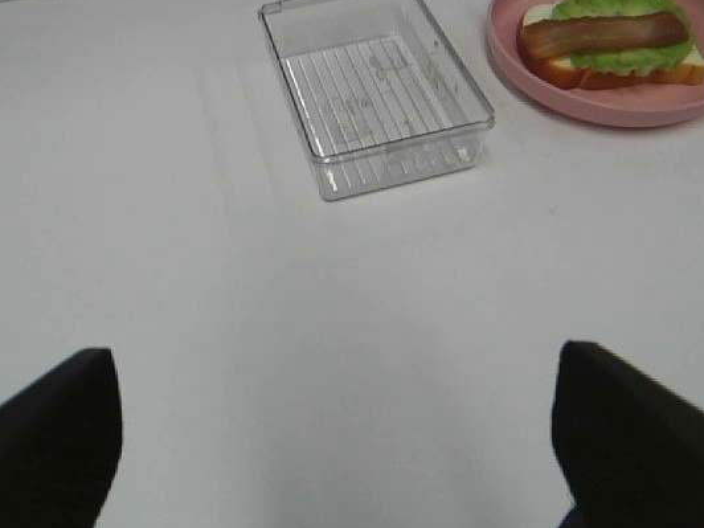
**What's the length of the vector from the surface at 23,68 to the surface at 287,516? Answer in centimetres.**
roughly 45.1 cm

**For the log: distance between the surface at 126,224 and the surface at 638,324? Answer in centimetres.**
Looks like 34.4 cm.

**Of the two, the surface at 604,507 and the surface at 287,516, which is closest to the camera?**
That's the surface at 604,507.

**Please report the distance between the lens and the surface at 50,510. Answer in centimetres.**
About 9.5 cm.

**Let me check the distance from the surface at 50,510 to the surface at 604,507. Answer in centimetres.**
~8.3 cm

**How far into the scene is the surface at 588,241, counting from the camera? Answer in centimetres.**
Maybe 44.7 cm.

